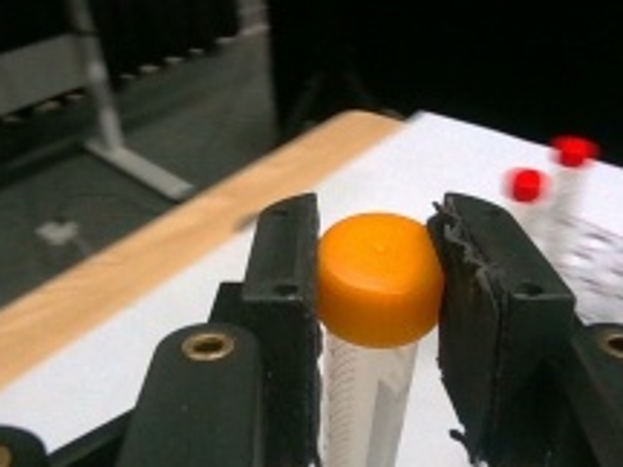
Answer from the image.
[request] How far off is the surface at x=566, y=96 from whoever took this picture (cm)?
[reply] 115.6 centimeters
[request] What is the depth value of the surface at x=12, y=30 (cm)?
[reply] 194.2 centimeters
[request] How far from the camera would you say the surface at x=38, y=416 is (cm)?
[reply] 38.0 centimeters
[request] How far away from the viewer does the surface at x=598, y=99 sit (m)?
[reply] 1.103 meters
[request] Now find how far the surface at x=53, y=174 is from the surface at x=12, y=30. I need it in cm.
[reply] 48.9 centimeters
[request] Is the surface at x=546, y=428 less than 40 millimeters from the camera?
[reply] nope
